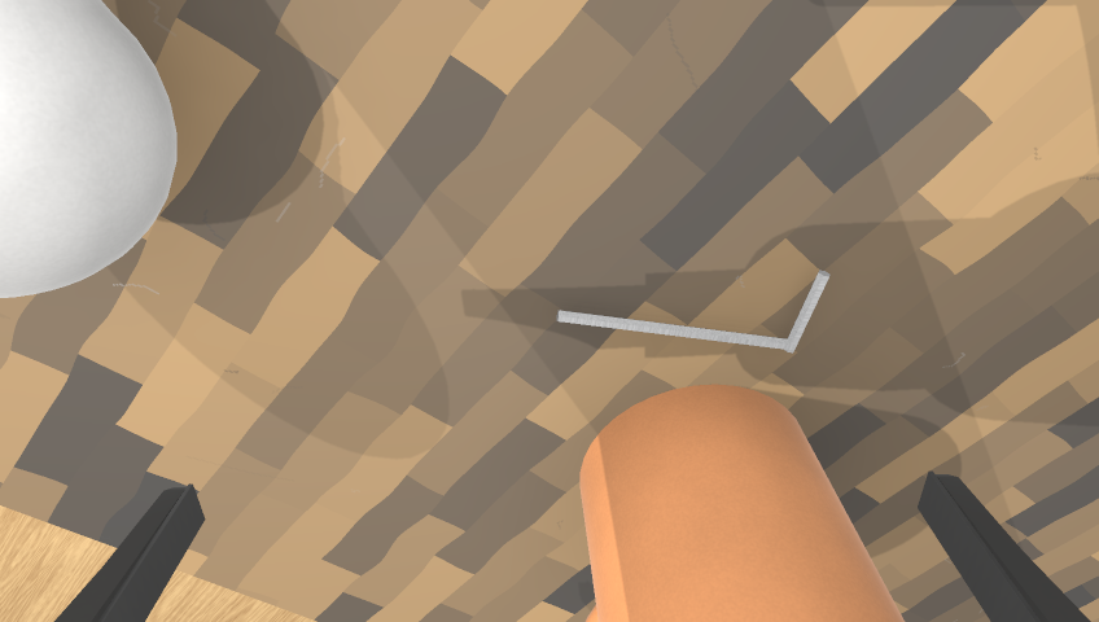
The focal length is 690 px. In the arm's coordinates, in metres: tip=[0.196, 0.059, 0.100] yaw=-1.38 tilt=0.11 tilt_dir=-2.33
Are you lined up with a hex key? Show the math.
Hex key: pixel (709, 333)
Going straight down, the gripper lands at: (534, 260)
Gap right in the image ≈ 0.044 m
Gap up in the image ≈ -0.023 m
Image right, in the arm's axes = (cos(yaw), sin(yaw)) = (cos(-1.38), sin(-1.38)) = (0.190, -0.982)
Image up, in the arm's axes = (-sin(yaw), cos(yaw)) = (0.982, 0.190)
Move = gap right × image right + gap up × image up = 0.044 × (0.190, -0.982) + (-0.023) × (0.982, 0.190) = (-0.014, -0.048) m
Target = tip + move = (0.196, 0.059) + (-0.014, -0.048) = (0.182, 0.011) m
Distance to move = √((-0.014)² + (-0.048)²) = 0.050 m
Lined up (within 0.02 m)? 0.050 ≥ 0.02, so no
